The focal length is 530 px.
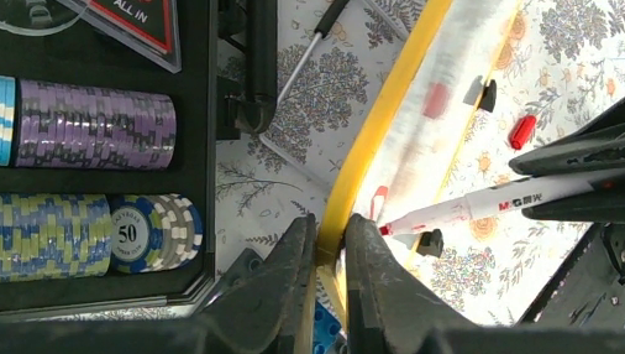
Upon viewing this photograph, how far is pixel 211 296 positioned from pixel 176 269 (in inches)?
2.29

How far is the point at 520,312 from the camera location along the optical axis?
20.06 inches

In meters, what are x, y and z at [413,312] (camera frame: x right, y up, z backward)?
(0.015, -0.020, -0.079)

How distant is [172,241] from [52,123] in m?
0.079

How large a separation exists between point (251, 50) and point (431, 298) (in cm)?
28.3

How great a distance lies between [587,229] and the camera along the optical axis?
57.8cm

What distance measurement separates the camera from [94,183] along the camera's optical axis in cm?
26.3

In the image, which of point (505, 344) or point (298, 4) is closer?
point (505, 344)

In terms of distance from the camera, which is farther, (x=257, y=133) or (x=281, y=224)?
(x=281, y=224)

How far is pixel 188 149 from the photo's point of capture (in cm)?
28.9

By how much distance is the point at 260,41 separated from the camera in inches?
13.56

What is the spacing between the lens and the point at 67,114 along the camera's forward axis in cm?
24.4

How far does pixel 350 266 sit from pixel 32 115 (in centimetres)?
19.0

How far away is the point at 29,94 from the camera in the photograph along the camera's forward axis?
0.777 feet

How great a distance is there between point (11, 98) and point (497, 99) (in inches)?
16.39

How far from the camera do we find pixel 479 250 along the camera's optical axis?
483 millimetres

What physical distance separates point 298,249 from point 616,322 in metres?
0.620

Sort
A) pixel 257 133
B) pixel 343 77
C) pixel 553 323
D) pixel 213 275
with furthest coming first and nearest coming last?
1. pixel 553 323
2. pixel 343 77
3. pixel 257 133
4. pixel 213 275

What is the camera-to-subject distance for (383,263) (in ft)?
0.342

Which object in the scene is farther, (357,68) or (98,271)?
(357,68)

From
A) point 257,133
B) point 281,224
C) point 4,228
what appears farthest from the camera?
point 281,224

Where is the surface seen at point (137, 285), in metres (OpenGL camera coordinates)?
(-0.087, -0.054, -0.273)

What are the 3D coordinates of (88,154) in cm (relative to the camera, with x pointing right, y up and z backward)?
(-10.4, 1.1, -25.3)
